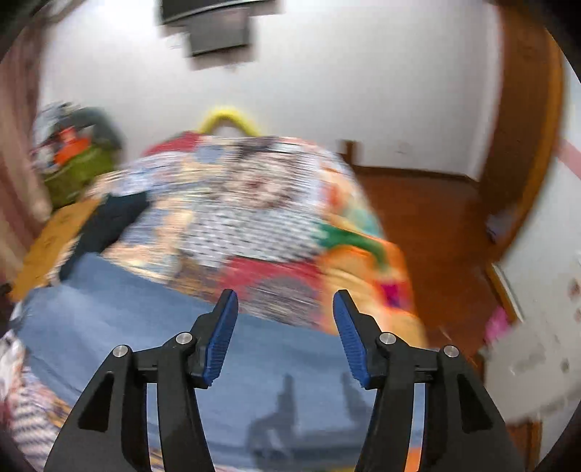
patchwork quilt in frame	Yes
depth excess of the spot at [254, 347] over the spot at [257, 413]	54 mm
